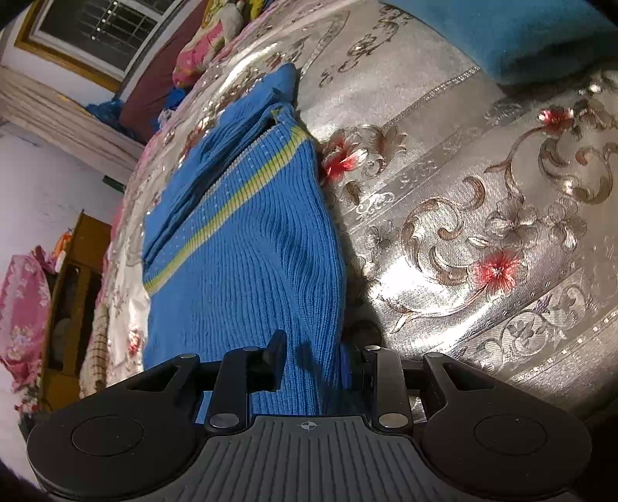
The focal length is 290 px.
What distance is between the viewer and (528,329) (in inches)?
3.85

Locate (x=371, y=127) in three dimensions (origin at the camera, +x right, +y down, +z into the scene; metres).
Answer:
(0.047, -0.107, 0.200)

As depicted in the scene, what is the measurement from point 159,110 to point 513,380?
2526mm

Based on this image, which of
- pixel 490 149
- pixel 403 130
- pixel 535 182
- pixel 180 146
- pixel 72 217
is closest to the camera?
pixel 535 182

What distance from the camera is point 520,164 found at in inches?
4.70

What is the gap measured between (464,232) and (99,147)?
2704mm

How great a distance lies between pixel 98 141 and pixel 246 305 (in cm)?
260.3

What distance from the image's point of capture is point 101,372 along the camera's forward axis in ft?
1.668

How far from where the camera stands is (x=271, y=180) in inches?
9.89

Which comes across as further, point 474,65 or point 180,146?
point 180,146

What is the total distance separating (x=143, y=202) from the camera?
673mm

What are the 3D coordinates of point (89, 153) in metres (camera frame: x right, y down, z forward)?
(-1.898, -0.973, 1.802)

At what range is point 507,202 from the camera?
121 millimetres

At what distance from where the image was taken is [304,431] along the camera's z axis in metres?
0.054

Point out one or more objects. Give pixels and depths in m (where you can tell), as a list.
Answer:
- bedspread (482,231): 0.127 m
- teal cloth (521,34)
- window (92,34)
- wooden cabinet (77,290): 1.180 m
- folded sleeve (216,154): 0.305 m

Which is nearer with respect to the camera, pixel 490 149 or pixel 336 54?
pixel 490 149

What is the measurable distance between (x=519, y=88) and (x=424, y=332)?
0.172m

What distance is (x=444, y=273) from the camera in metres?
0.135
